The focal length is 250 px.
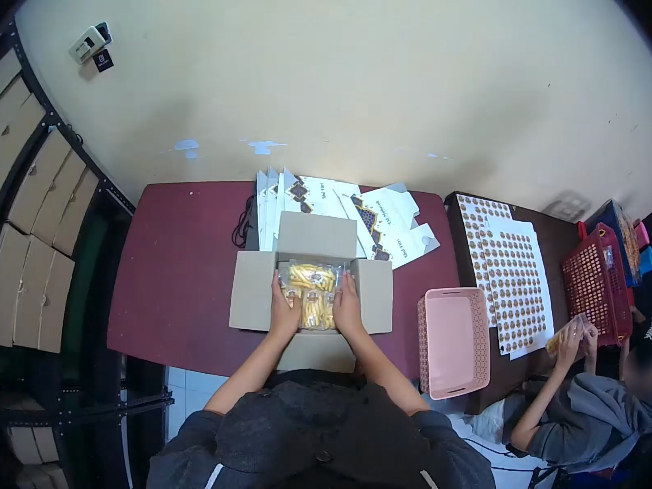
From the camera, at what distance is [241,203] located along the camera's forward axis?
873 millimetres

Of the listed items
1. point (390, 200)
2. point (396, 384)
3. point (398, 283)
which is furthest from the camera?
point (390, 200)

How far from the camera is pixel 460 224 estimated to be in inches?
32.15

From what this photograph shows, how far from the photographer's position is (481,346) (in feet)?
2.076

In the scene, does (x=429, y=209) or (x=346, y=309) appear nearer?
(x=346, y=309)

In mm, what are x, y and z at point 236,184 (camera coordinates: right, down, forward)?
(-333, -225, 878)

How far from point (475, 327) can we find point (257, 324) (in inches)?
26.22

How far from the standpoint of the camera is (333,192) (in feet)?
2.700

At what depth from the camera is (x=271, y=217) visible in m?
0.745

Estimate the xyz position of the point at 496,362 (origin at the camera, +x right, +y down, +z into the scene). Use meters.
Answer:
(0.550, 0.375, 0.599)

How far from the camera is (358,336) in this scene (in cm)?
50.9

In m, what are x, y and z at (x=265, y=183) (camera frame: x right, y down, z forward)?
(-0.201, -0.204, 0.796)

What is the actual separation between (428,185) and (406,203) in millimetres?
122

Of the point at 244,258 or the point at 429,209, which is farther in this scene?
the point at 429,209

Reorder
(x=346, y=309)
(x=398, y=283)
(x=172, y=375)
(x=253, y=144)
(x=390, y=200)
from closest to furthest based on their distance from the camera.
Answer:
(x=346, y=309)
(x=253, y=144)
(x=398, y=283)
(x=390, y=200)
(x=172, y=375)

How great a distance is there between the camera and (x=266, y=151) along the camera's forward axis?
732 millimetres

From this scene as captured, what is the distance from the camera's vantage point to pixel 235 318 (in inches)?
20.91

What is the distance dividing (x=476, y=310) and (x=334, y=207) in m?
0.581

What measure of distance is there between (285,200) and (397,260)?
0.400m

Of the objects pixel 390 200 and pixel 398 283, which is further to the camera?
pixel 390 200

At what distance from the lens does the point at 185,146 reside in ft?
2.166

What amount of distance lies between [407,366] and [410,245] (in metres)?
0.385

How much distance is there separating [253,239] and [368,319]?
1.308 ft
